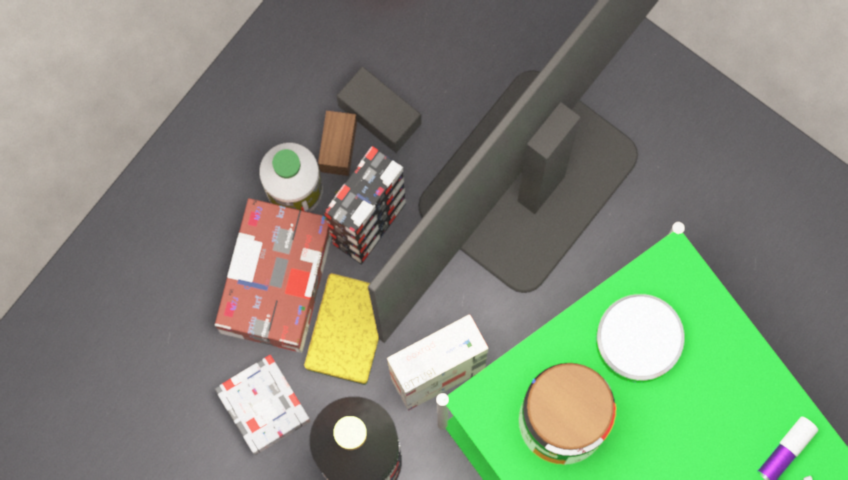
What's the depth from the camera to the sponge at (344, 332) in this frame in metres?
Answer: 2.26 m
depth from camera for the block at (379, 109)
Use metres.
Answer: 2.29 m
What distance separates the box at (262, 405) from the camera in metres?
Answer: 2.24 m
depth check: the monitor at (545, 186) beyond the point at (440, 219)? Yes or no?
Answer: yes
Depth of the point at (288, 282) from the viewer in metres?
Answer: 2.24 m
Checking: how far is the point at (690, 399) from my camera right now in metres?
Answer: 2.03 m
